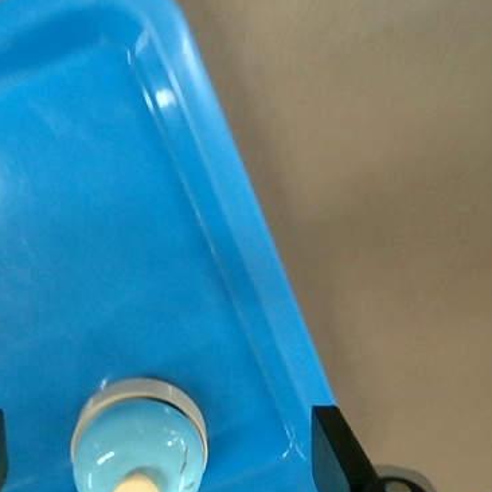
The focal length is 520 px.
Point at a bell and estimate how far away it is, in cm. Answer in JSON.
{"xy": [157, 461], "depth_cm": 22.5}
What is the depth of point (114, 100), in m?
0.222
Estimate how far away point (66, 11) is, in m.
0.187
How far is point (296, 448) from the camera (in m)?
0.259
